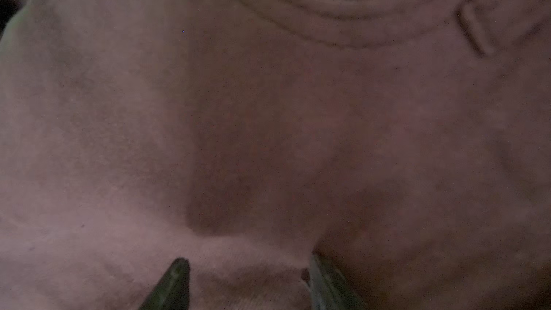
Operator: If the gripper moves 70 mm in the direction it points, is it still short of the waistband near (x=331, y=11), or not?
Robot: no
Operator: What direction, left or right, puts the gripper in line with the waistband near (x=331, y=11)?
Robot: right
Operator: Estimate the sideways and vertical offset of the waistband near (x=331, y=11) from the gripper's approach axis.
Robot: right: 31 mm / up: 87 mm
